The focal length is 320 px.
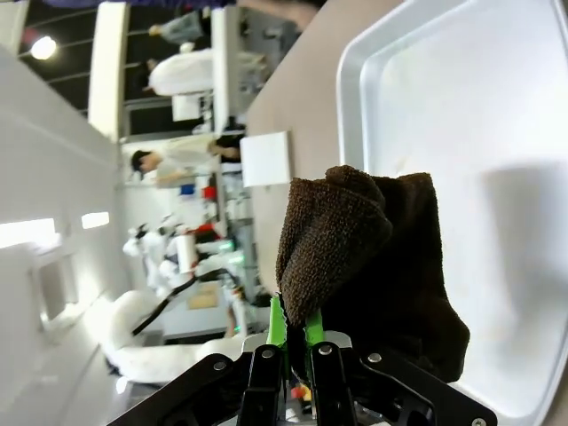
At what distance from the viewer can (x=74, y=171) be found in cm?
351.3

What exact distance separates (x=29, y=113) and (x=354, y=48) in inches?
126.95

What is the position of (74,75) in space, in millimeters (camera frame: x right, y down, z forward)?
(-3954, -2705, 4787)

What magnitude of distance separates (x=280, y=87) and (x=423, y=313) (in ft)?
2.153

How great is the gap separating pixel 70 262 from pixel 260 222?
3.171 meters

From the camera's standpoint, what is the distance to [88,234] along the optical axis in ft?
12.548

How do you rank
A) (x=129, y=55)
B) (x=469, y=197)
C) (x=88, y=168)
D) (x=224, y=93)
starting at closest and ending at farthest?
(x=469, y=197)
(x=224, y=93)
(x=88, y=168)
(x=129, y=55)

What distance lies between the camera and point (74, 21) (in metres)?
4.390

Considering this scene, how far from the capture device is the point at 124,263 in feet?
17.940

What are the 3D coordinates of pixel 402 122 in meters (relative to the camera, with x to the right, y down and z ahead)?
(0.120, -0.097, 0.303)

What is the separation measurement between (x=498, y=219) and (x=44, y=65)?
22.136 ft

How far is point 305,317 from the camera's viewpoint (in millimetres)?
118

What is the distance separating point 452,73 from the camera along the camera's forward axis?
224 mm

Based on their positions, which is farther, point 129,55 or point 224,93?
point 129,55

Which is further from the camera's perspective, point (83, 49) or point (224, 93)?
point (83, 49)

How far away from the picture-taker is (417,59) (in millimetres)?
262

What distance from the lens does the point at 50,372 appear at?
2074mm

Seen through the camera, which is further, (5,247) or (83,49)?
(83,49)

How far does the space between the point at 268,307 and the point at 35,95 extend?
2.995 metres

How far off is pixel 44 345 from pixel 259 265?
244.1cm

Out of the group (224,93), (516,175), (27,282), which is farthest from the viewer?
(27,282)

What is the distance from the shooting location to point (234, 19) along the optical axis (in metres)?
1.787

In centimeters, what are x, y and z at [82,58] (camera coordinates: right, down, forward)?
(-378.9, -304.1, 474.9)
